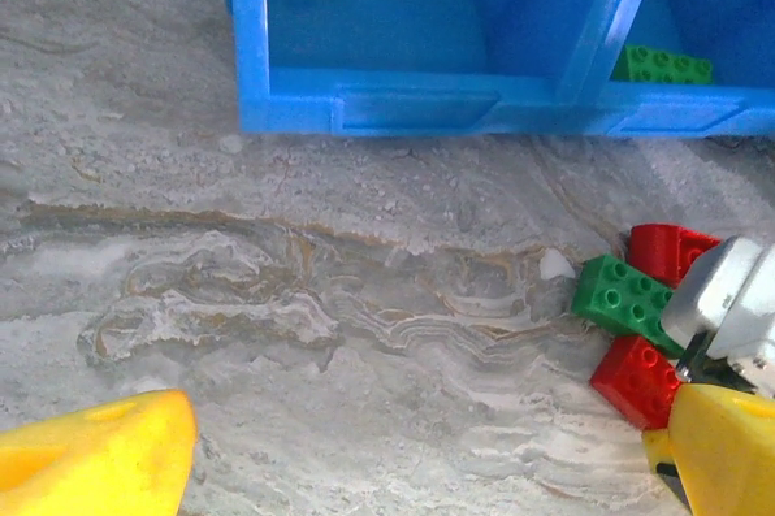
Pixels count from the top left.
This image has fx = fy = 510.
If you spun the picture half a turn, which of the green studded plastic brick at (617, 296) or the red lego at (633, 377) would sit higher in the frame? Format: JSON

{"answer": "the red lego"}

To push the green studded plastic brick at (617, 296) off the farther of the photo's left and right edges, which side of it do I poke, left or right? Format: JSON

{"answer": "right"}

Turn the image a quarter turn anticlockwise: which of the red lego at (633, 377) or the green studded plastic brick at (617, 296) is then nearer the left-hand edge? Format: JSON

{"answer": "the green studded plastic brick"}

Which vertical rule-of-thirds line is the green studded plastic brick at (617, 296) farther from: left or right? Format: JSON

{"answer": "left"}

